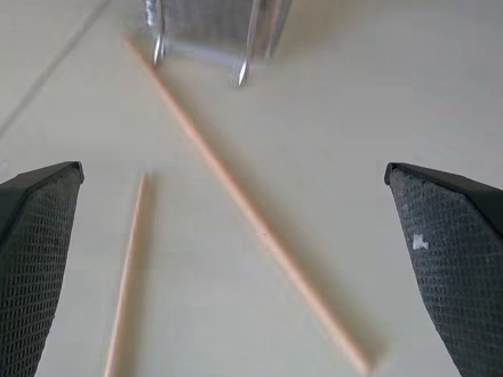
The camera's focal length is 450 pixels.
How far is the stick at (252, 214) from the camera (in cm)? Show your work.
True size ≈ 23.2 cm
Endpoints: (126, 43), (369, 373)
Size in the image = √((369 − 126)² + (373 − 43)²) = 410 px
Depth = focal length × true size / size in the image = 450 × 23.2 / 410 = 25.5 cm
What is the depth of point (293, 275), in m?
0.225
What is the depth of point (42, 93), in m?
0.283
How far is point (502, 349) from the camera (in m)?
0.065
